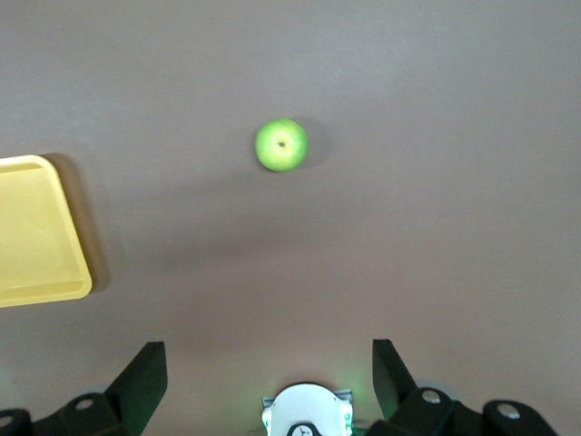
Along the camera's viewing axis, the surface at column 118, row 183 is 24 inches out.
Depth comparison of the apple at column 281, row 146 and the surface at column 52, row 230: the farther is the surface at column 52, row 230.
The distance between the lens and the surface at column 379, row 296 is 26 inches.
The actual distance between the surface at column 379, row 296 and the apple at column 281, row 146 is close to 13 inches.
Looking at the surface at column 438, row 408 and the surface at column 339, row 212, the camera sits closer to the surface at column 438, row 408.
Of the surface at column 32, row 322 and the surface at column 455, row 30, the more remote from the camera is the surface at column 32, row 322.
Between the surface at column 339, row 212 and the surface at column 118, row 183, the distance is 15 inches.
